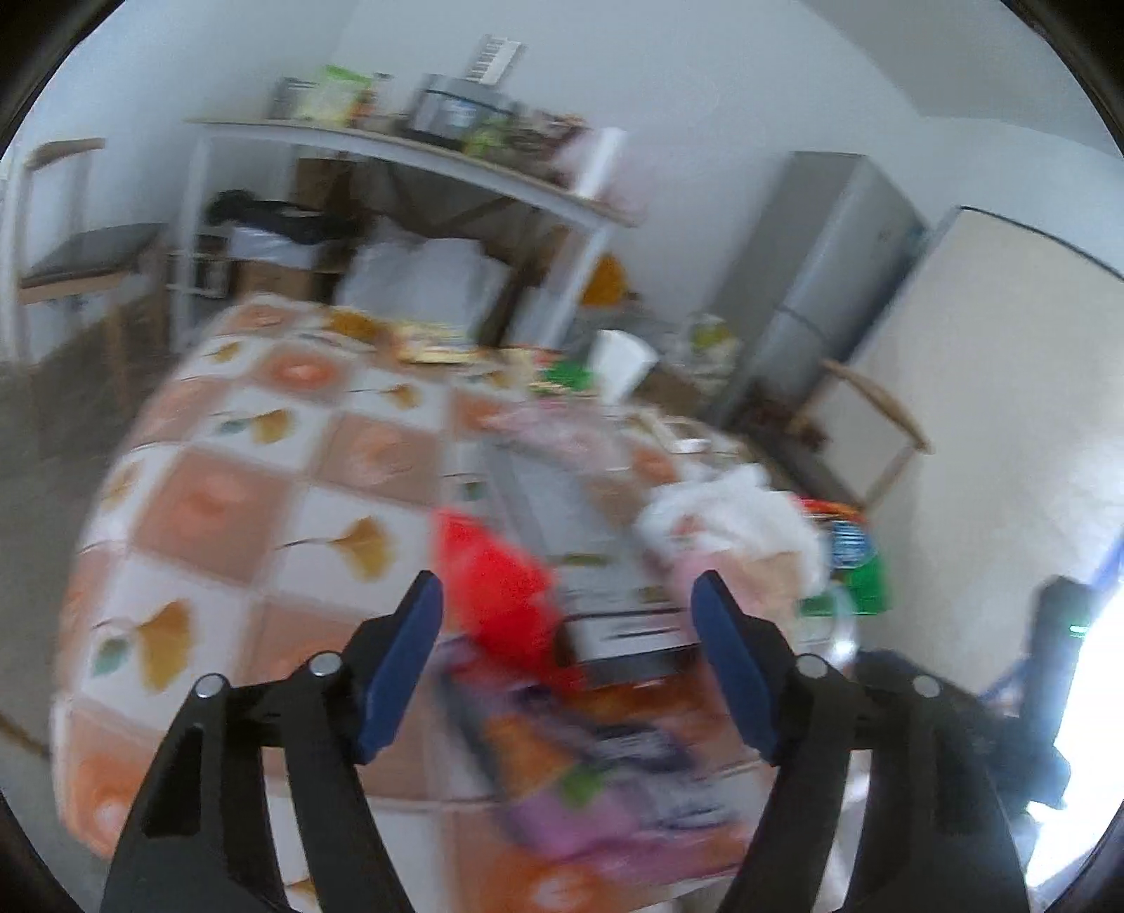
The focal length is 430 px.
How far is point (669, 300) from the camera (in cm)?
210.4
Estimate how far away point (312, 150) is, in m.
1.127
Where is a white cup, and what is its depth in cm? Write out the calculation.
Position in the image: (622, 359)
Edges: (591, 348), (639, 383)
Apparent size = sqrt((639 - 591)^2 + (383 - 348)^2) = 59 px
Physical size: about 7.7 cm
Depth = focal length * physical size / apparent size = 430 * 7.7 / 59 = 56.1 cm
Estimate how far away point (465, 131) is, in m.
0.754
